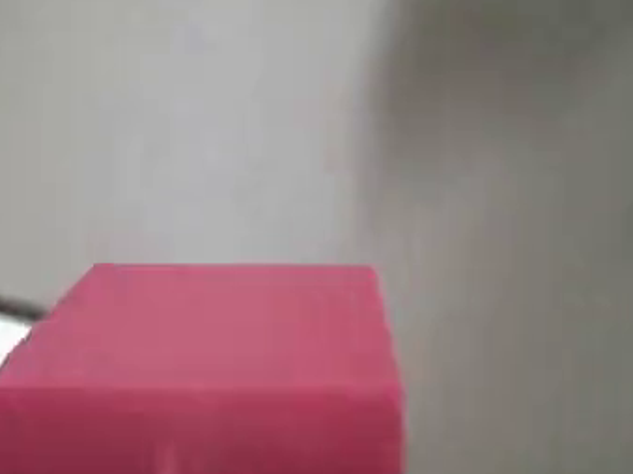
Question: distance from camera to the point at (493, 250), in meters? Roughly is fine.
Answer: 0.31 m

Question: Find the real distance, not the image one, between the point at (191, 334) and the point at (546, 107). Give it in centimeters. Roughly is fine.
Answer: 21 cm

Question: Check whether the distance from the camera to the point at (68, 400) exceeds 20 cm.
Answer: No

